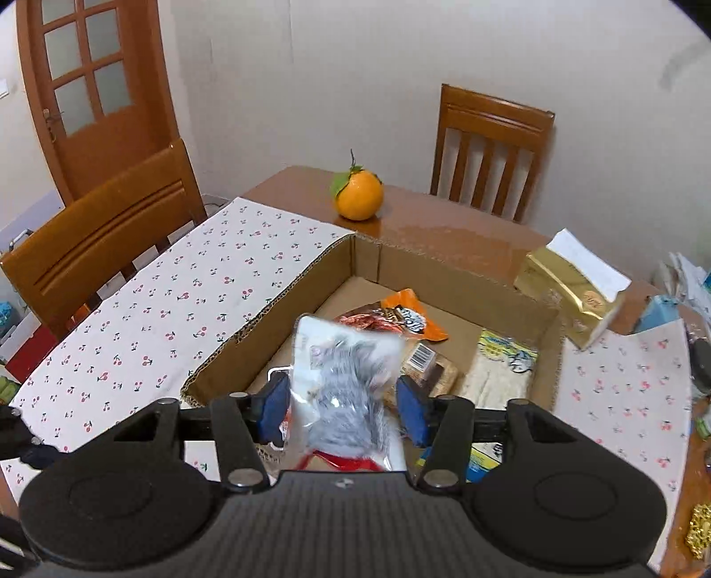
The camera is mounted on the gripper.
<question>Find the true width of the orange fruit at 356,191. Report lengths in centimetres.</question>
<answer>The orange fruit at 356,191: about 8.3 cm.</answer>
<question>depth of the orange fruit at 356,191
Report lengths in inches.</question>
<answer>18.4 in from the camera.</answer>
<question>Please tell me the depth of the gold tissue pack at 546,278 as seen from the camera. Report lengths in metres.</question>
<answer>0.347 m or so.</answer>
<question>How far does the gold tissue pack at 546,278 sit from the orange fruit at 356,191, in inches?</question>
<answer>Roughly 11.4 in.</answer>
